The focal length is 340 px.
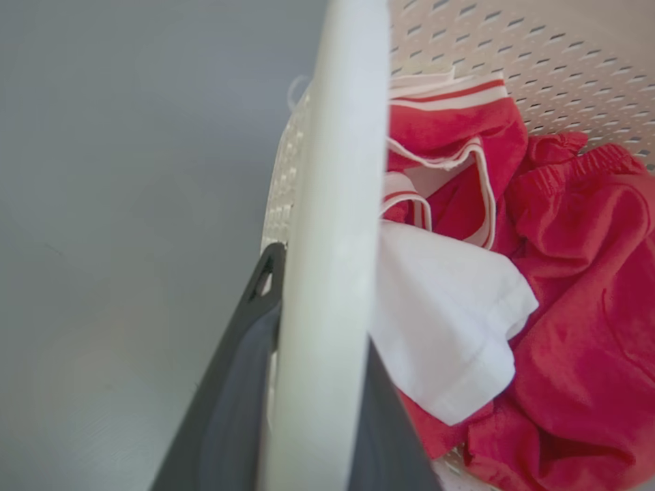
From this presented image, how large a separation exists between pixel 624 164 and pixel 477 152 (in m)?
0.09

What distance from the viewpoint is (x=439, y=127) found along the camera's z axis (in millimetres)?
179

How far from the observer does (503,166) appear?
0.19m

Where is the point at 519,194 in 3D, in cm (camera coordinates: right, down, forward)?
(11.0, -2.9, 20.5)

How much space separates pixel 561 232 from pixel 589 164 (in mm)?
49

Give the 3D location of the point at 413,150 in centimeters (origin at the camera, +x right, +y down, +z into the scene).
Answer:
(4.5, -5.0, 18.1)

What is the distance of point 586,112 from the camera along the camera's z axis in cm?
20.7

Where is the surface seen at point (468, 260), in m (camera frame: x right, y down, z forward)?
(0.066, 0.007, 0.169)

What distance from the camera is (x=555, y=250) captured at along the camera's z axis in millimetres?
191

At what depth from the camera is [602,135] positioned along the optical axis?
22.3 cm

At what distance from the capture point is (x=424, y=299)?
0.15 m

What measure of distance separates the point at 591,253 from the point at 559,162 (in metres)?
0.06

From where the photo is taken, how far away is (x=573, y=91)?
192 millimetres

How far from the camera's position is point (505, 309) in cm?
17.3

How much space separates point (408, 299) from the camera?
0.15 m
